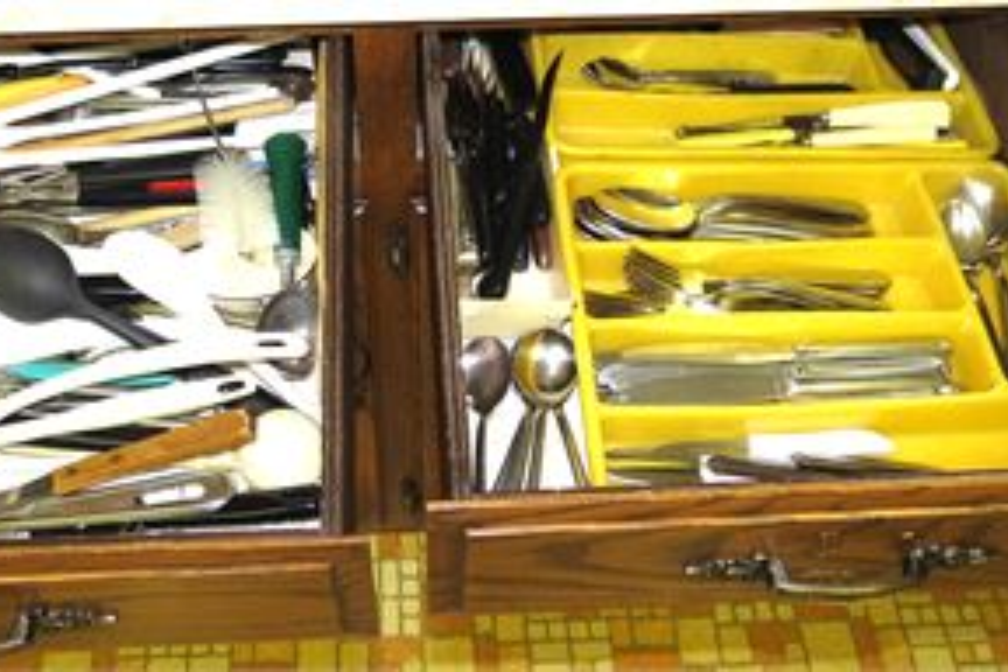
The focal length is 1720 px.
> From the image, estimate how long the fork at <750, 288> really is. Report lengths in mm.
177 millimetres.
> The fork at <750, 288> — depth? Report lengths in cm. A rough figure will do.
116 centimetres.
